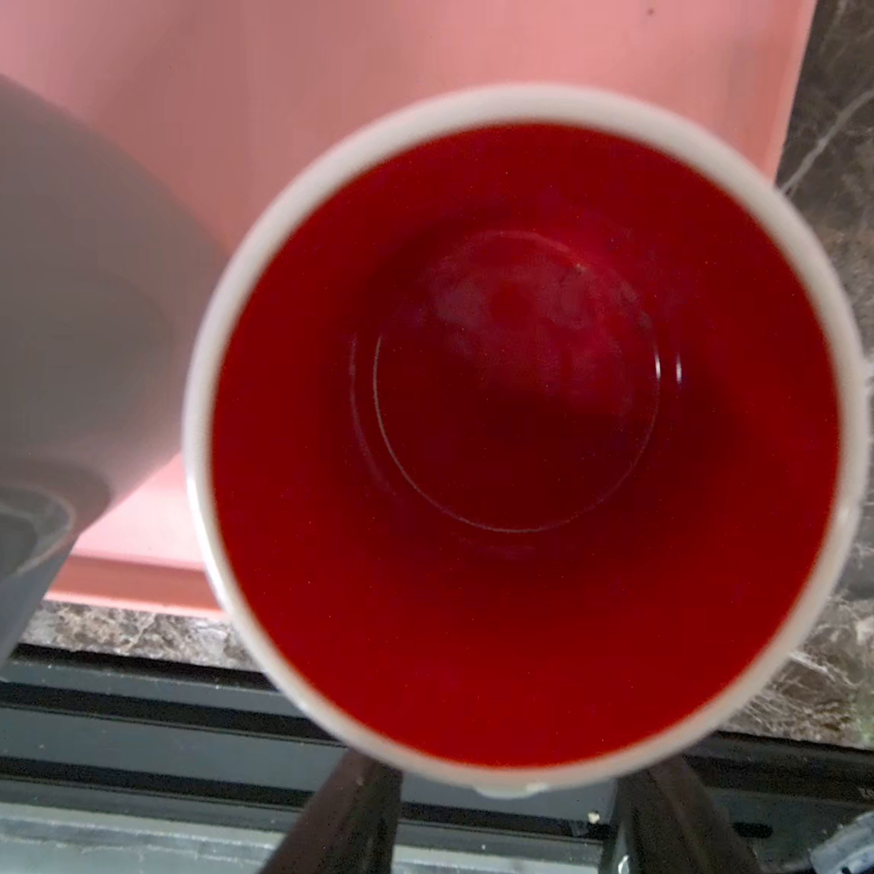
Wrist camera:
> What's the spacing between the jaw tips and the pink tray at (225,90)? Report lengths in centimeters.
The distance separating the pink tray from the fingertips is 15.0 cm.
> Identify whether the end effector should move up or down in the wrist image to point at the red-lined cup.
From the wrist cam's viewpoint, getting the tool on the red-lined cup means going up.
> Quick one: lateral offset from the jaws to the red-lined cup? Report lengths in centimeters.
Compared with the fingertips, the red-lined cup sits off to the side by 0.5 cm to the right.
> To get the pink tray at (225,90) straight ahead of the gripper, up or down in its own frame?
For pointing at the pink tray at (225,90), the required vertical shift in the gripper's own frame is up.
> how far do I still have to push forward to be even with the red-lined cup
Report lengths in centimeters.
Projected onto the approach axis, the distance from the fingertips to the red-lined cup comes to 6.1 cm.
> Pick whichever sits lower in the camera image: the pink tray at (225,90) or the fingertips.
The fingertips are lower in the camera image.
